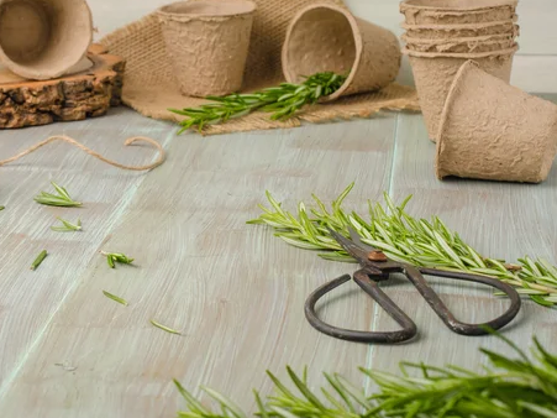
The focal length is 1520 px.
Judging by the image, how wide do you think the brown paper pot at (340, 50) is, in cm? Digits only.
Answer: 5.9
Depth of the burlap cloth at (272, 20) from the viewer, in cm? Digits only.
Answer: 101.2
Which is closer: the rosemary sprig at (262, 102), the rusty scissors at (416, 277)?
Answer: rusty scissors
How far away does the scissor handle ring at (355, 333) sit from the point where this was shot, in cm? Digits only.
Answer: 63.3
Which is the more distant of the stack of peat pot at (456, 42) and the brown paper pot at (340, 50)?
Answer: brown paper pot
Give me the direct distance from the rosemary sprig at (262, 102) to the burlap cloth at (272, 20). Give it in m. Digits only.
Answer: 0.100
